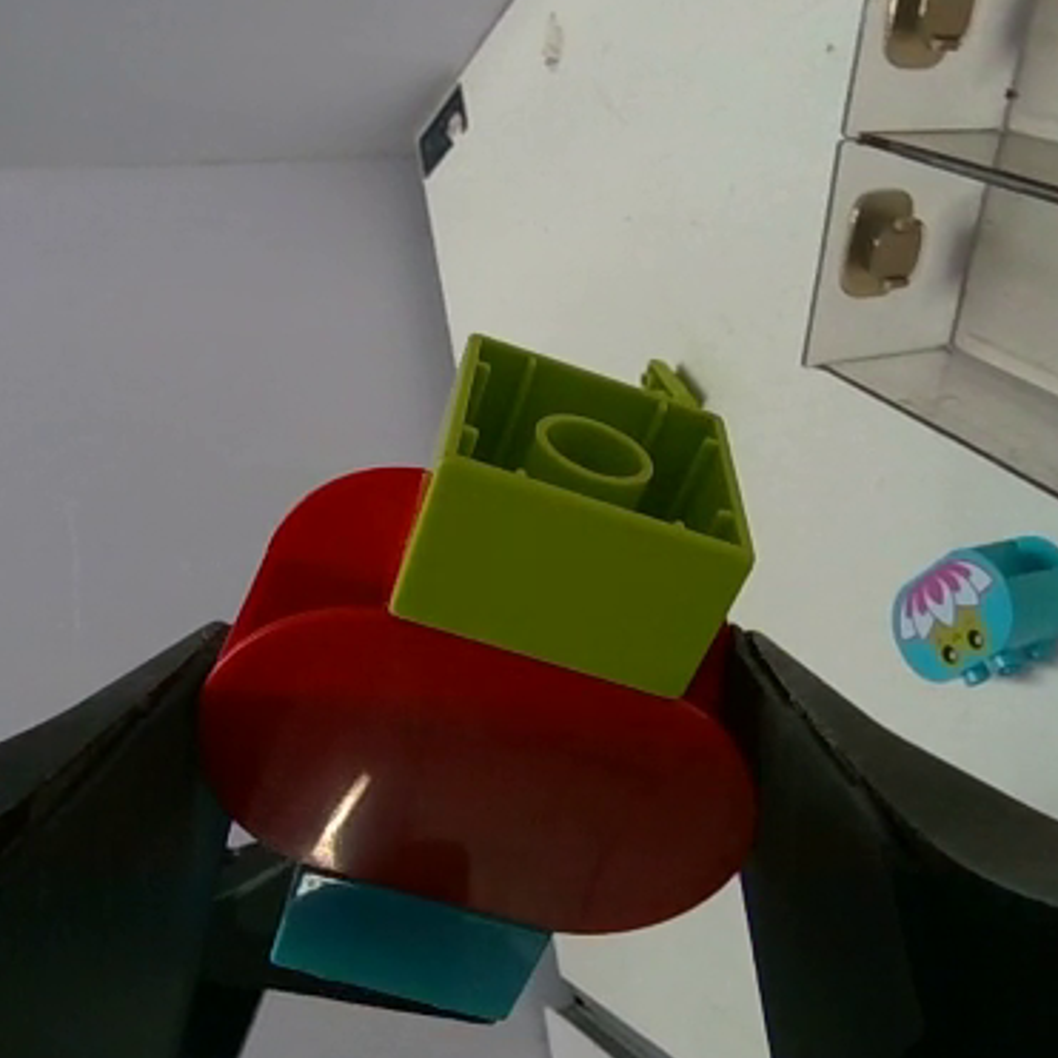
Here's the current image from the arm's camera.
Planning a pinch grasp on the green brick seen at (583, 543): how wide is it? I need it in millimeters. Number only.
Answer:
31
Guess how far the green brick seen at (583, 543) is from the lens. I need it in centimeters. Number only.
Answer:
10.5
